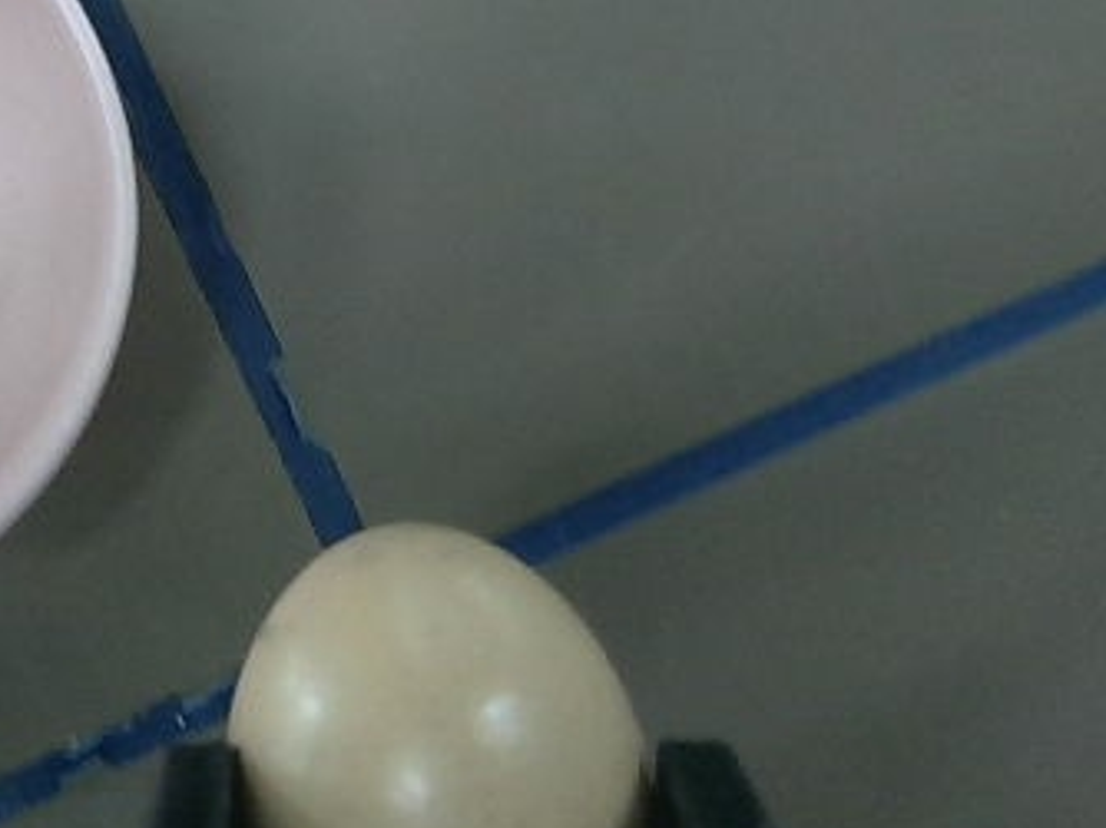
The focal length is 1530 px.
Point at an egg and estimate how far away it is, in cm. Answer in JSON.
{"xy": [435, 736], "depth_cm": 14.5}
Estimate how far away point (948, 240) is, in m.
0.338
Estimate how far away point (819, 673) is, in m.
0.344
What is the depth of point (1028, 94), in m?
0.337
